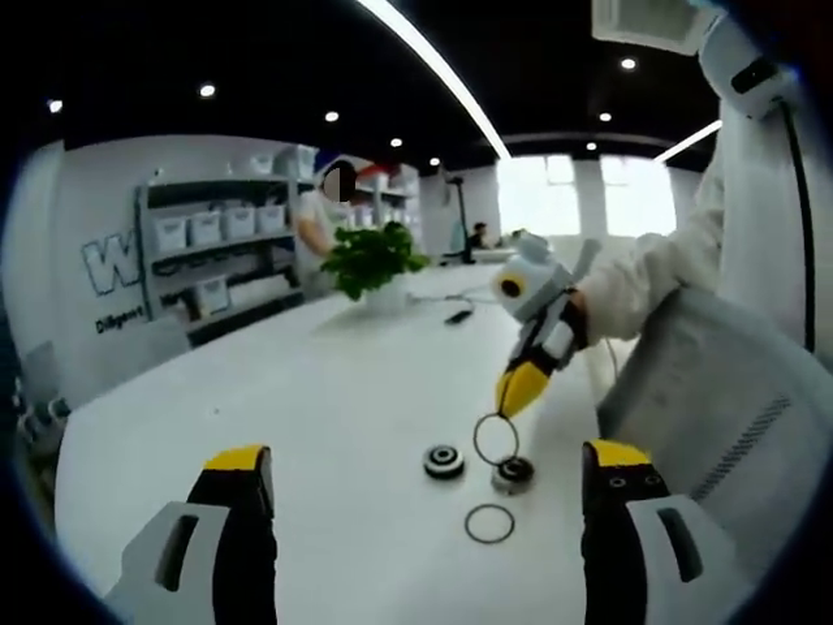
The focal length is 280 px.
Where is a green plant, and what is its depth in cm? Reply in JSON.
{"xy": [366, 259], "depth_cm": 83.1}
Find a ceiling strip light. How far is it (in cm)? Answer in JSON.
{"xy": [461, 91], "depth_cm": 213.2}
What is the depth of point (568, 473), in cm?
22.6
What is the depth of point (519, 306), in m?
0.291
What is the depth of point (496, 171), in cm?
471.0
